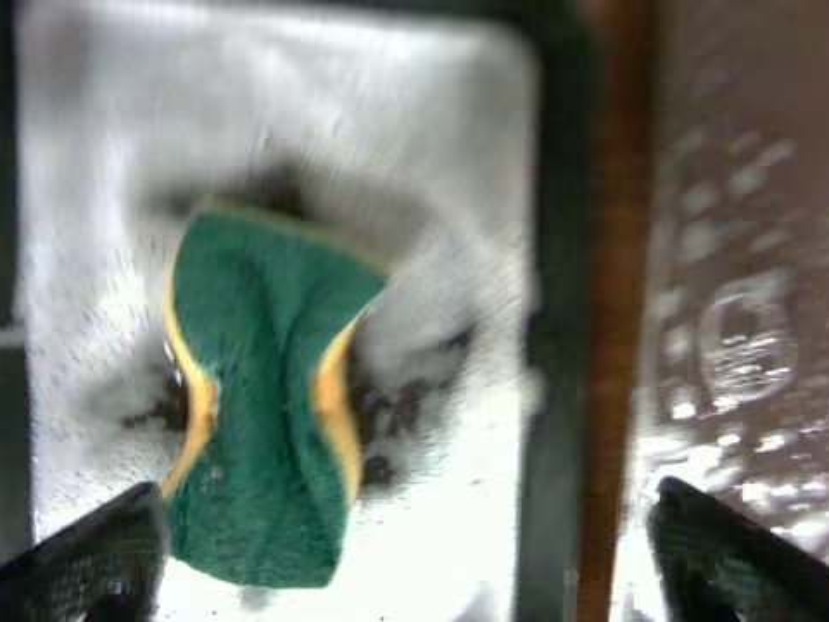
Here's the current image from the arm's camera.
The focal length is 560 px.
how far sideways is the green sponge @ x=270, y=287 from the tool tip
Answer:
1.7 inches left
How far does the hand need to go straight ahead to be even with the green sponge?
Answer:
3.4 inches
